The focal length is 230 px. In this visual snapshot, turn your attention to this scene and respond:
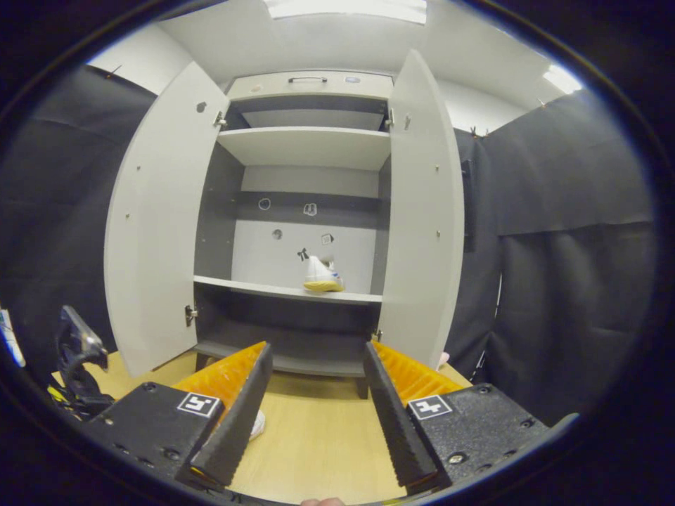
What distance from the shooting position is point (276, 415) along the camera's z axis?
0.359 meters

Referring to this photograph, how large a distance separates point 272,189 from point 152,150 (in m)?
0.515

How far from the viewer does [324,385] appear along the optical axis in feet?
1.694

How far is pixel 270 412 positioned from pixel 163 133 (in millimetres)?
697

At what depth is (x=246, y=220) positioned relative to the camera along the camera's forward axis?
2.473 ft

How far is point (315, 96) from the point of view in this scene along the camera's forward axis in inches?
19.39

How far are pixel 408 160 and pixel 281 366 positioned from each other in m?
0.547

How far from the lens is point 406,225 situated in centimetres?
39.1

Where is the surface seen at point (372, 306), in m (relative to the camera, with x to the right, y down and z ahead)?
(0.103, 0.173, 0.629)

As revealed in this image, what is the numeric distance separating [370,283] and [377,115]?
2.071ft

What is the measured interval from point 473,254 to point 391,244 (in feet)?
2.529

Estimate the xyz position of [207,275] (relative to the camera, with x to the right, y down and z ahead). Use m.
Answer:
(-0.363, 0.072, 0.551)

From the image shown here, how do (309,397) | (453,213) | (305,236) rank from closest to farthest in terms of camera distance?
(453,213) → (309,397) → (305,236)

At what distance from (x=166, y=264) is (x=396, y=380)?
462mm

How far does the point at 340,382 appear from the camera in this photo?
1.767ft

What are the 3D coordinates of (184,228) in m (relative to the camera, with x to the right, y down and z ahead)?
(-0.340, -0.065, 0.417)

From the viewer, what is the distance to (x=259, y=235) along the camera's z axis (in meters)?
0.756

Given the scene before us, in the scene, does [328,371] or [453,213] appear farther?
[328,371]

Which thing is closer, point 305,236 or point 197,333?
point 197,333

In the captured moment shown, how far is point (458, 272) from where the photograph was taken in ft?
0.751

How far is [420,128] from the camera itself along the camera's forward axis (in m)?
0.302

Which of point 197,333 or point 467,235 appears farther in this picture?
point 467,235

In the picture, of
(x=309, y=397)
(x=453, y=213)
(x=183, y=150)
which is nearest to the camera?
(x=453, y=213)
